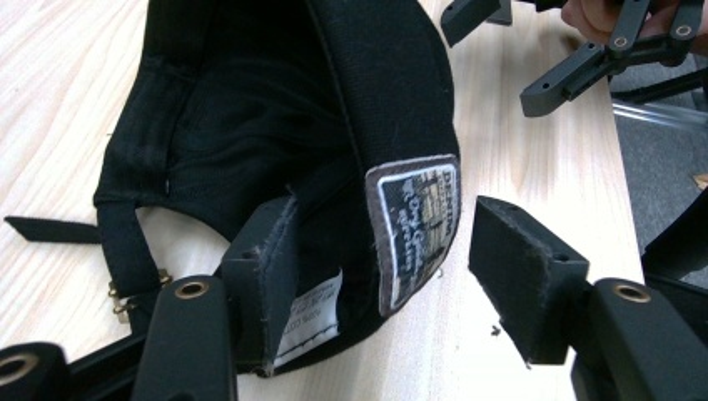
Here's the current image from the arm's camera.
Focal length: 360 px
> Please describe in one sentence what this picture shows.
A cap with a sewn-on label lies upside down on a light wooden surface between the jaws of a gripper, with part of another device and a hand visible at the upper right.
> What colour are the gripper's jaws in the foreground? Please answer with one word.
Black
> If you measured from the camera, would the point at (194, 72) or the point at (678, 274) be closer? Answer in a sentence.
Depth-wise, of the point at (194, 72) and the point at (678, 274), the nearer is the point at (194, 72).
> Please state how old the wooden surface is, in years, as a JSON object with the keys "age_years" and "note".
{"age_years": null, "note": "The age of the wooden surface cannot be determined from the photo."}
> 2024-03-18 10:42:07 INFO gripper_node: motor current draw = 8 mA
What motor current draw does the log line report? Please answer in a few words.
8 mA
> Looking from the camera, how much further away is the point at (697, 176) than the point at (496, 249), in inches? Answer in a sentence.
With the point at (496, 249) set to zero depth, the point at (697, 176) sits at 38.8 inches.
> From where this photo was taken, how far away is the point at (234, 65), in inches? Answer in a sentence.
The estimated depth of the point at (234, 65) from the camera is 9.0 inches.
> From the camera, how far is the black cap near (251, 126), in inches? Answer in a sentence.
The distance between the camera and the black cap near (251, 126) comes out to 8.5 inches.
